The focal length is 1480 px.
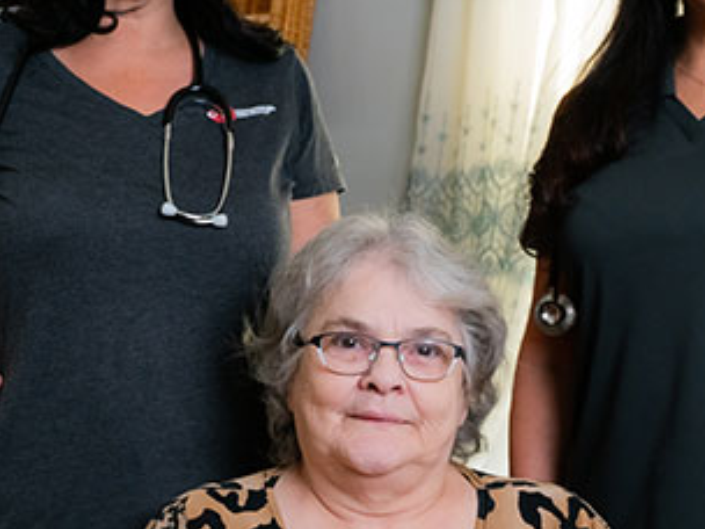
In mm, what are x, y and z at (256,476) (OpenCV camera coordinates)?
(-94, 207, 1439)

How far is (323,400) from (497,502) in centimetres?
20

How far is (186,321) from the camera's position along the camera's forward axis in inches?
58.2

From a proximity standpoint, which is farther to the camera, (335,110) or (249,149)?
(335,110)

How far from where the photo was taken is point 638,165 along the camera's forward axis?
1.53 meters

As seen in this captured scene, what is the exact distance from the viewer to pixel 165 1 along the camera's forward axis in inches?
63.1

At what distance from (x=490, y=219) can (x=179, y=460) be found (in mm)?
1718

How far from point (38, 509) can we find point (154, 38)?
51cm

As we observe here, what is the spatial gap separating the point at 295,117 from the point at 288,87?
3 cm

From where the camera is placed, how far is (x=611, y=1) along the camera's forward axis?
3022 mm

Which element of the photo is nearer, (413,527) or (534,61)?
(413,527)

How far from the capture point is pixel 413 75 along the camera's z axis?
10.9ft

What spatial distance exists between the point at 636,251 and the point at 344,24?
2.01m

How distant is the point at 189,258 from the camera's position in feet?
4.86

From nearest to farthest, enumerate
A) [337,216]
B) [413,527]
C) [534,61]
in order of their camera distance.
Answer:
1. [413,527]
2. [337,216]
3. [534,61]

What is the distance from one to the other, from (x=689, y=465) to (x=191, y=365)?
0.51m

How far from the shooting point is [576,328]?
1613 mm

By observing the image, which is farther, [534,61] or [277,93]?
[534,61]

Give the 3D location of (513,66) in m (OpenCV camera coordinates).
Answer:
(0.34, -0.41, 3.10)

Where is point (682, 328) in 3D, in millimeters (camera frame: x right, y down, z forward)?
(330, 64, 1461)

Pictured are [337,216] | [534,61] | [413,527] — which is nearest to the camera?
[413,527]

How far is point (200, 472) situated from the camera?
1.49 metres

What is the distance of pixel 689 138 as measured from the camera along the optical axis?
1533 millimetres
